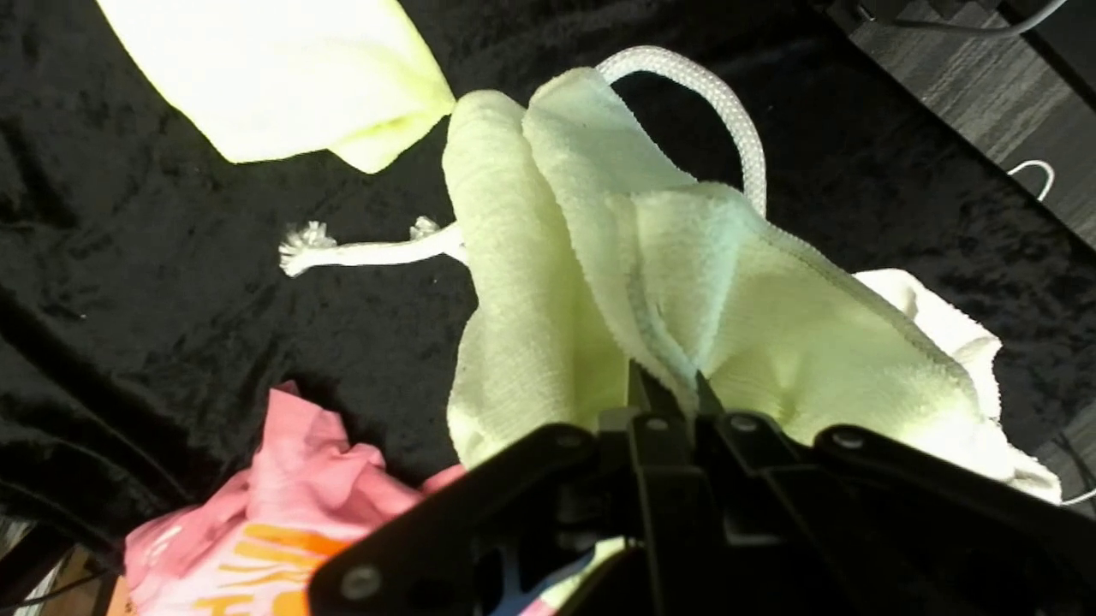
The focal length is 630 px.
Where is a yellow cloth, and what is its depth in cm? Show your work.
Location: (294, 75)
Edge pixels: (154, 86), (447, 86)
Apparent span = 447 - 154 = 293 px
True span ~ 15.0 cm
Depth = focal length * true span / apparent span = 630 * 15.0 / 293 = 32.3 cm
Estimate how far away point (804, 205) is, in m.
0.41
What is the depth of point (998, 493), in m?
0.10
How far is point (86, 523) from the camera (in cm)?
44.3
